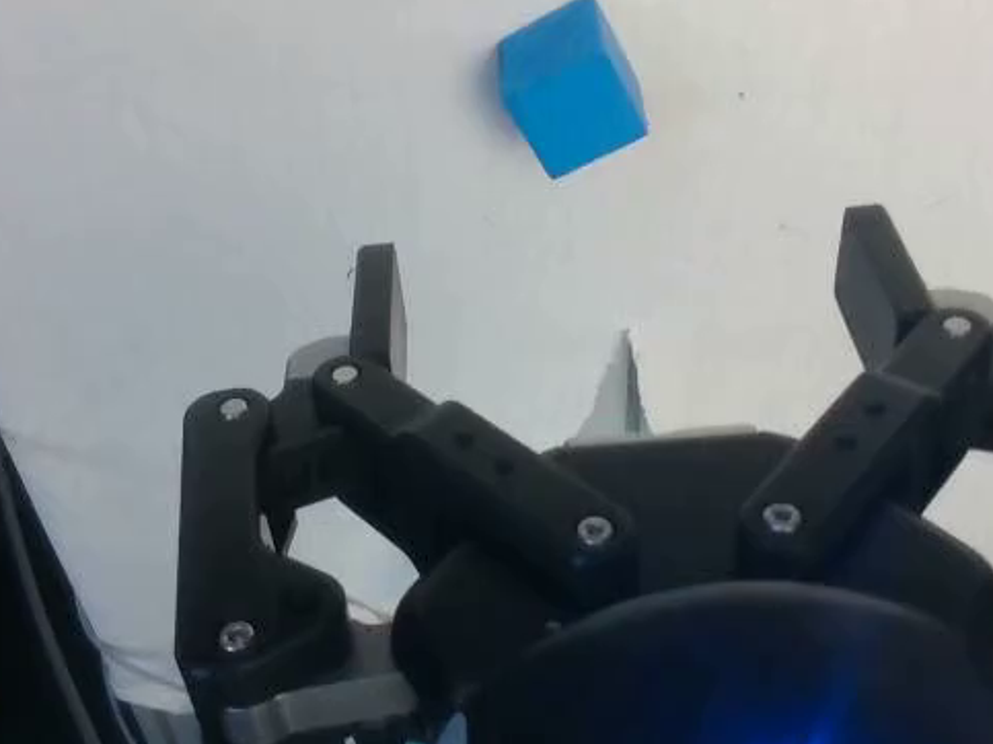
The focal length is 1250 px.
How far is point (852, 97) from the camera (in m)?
0.594
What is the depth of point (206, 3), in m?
0.563
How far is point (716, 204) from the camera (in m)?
0.636
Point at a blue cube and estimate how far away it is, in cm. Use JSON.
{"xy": [572, 87], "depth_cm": 52.9}
